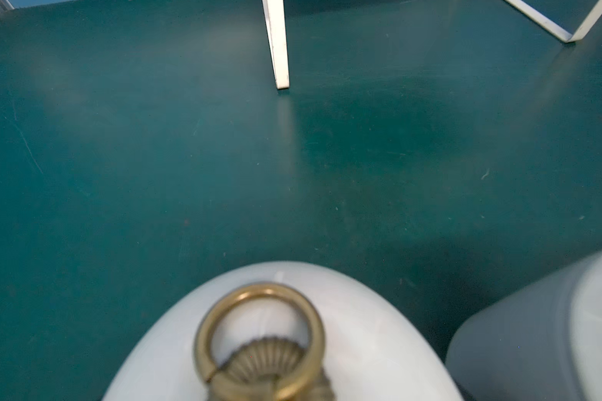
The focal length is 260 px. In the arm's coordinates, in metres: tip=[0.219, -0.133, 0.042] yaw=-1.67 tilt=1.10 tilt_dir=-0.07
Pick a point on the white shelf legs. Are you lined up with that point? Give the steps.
White shelf legs: pixel (275, 20)
Where the gripper would land, going straight down: (284, 337)
Offset right in the picture ≈ -0.004 m
Offset up in the picture ≈ 0.201 m
Picture right, in the arm's axes = (cos(yaw), sin(yaw)) = (cos(-1.67), sin(-1.67)) = (-0.099, -0.995)
Picture up, in the arm's axes = (-sin(yaw), cos(yaw)) = (0.995, -0.099)
Move = offset right × picture right + offset up × picture up = -0.004 × (-0.099, -0.995) + 0.201 × (0.995, -0.099) = (0.200, -0.016) m
Goal = tip + move = (0.219, -0.133) + (0.200, -0.016) = (0.419, -0.149) m
Distance to move = √(0.200² + (-0.016)²) = 0.201 m
Lined up (within 0.02 m)? 0.201 ≥ 0.02, so no
